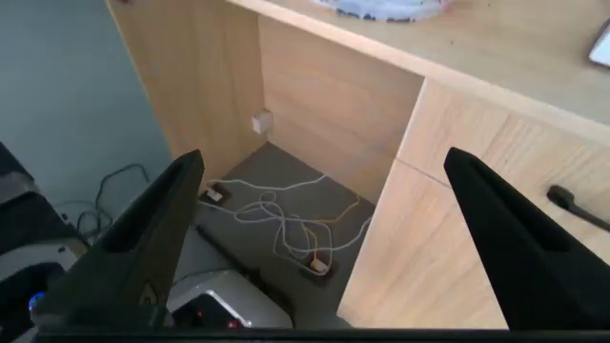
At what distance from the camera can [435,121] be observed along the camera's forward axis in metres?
0.343

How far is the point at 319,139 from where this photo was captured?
128.7cm

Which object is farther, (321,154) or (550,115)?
(321,154)

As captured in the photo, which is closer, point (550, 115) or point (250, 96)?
point (550, 115)

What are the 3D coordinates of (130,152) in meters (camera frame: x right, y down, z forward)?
(-0.854, -0.093, 1.552)

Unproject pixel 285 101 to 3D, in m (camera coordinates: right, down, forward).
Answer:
(-0.073, -0.285, 1.279)

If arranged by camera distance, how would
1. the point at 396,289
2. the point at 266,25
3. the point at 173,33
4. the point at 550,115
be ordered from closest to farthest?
the point at 550,115 < the point at 396,289 < the point at 173,33 < the point at 266,25

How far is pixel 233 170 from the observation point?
144.1 cm

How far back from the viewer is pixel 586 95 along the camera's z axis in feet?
0.917

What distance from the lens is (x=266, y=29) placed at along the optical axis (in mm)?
1110

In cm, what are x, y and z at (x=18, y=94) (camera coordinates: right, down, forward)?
(-104.4, -28.4, 115.5)

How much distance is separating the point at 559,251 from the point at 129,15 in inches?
38.10

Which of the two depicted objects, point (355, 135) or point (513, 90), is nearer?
point (513, 90)

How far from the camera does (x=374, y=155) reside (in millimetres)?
1140

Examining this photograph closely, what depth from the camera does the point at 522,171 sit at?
1.037 feet

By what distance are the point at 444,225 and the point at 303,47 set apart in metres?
0.809

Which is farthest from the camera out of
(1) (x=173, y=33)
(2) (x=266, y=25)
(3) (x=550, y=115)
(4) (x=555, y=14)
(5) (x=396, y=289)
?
(2) (x=266, y=25)

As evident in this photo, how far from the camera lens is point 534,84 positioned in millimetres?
291

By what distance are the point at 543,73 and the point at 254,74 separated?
1.068m

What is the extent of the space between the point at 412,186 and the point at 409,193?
1.5 cm

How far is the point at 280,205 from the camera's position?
4.333ft

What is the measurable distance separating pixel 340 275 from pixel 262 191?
48.6 centimetres

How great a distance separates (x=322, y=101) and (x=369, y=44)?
810 millimetres
